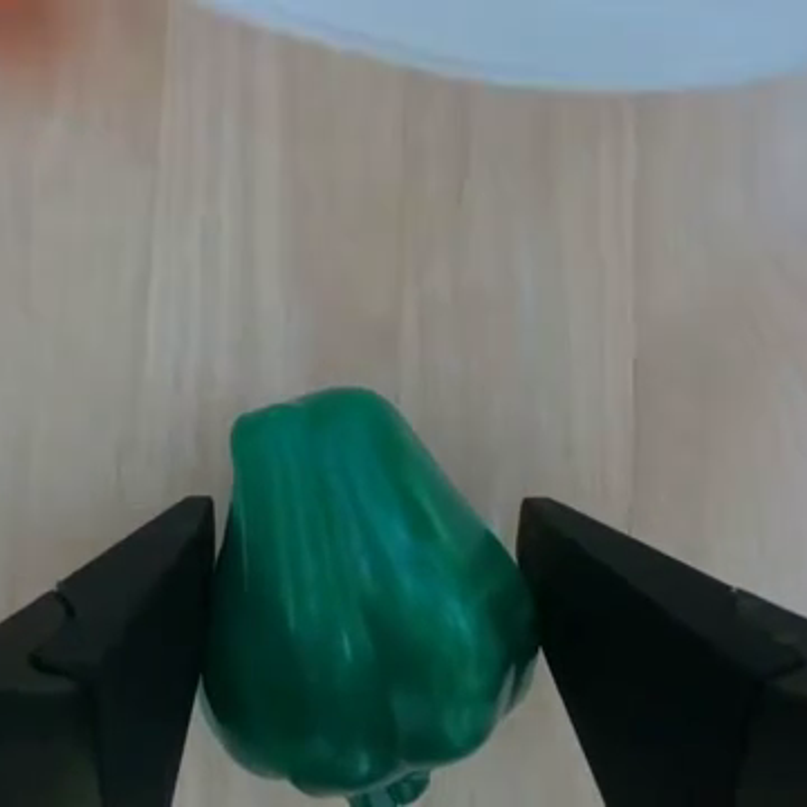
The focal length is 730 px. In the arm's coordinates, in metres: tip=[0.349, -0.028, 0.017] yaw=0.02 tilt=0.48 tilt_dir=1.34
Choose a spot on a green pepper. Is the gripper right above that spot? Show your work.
Green pepper: at (373, 651)
Spot straight below the gripper: (377, 537)
Gap right in the picture ≈ -0.005 m
Gap up in the picture ≈ -0.012 m
Picture right, in the arm's axes = (cos(yaw), sin(yaw)) = (cos(0.02), sin(0.02)) = (1.000, 0.020)
Picture up, in the arm's axes = (-sin(yaw), cos(yaw)) = (-0.020, 1.000)
Move = gap right × picture right + gap up × picture up = -0.005 × (1.000, 0.020) + (-0.012) × (-0.020, 1.000) = (-0.005, -0.012) m
Target = tip + move = (0.349, -0.028) + (-0.005, -0.012) = (0.344, -0.040) m
Length of the move = √((-0.005)² + (-0.012)²) = 0.013 m
Lined up (within 0.02 m)? 0.013 < 0.02, so yes
